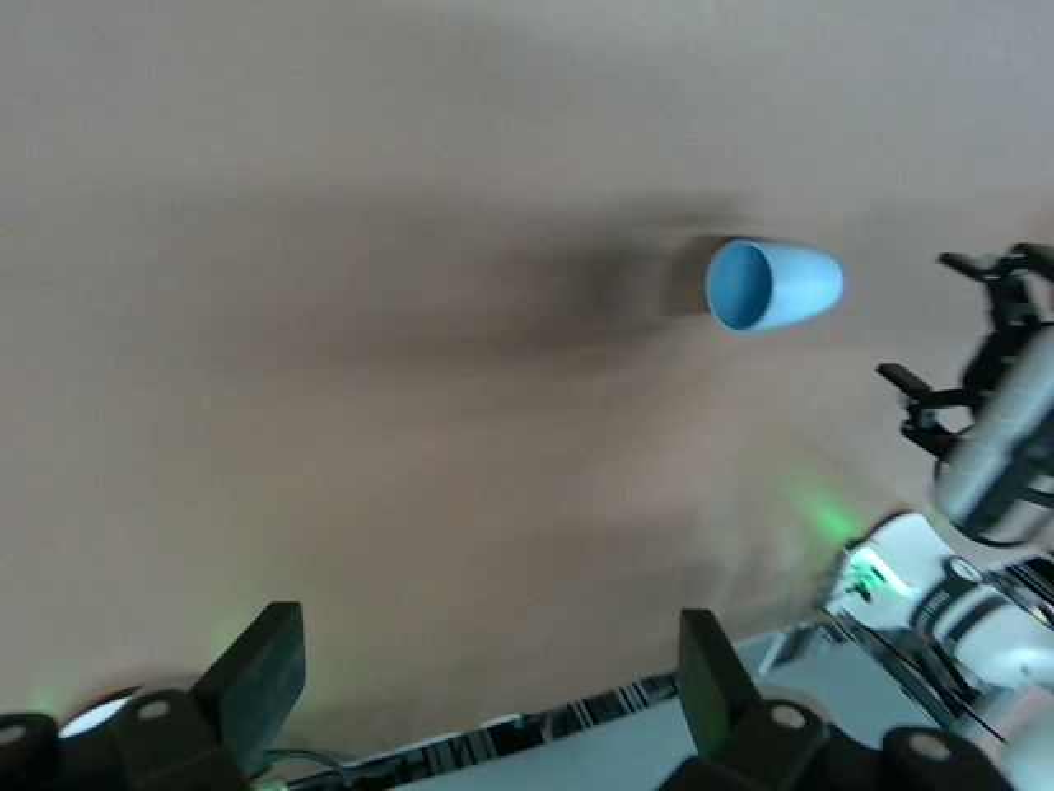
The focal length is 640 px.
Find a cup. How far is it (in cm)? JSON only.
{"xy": [763, 284], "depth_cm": 55.4}
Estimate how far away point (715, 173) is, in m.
0.52
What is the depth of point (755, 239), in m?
0.54
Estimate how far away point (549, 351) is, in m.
0.55
